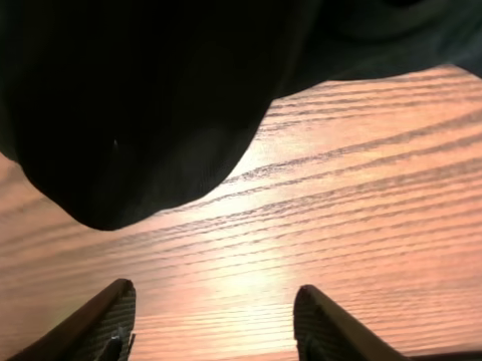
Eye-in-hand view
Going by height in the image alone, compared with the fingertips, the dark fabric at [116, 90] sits higher.
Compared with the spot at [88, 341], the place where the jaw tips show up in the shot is higher.
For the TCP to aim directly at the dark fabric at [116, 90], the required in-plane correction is 3 cm to the left and 5 cm up.
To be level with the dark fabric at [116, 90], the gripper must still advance 4 cm.
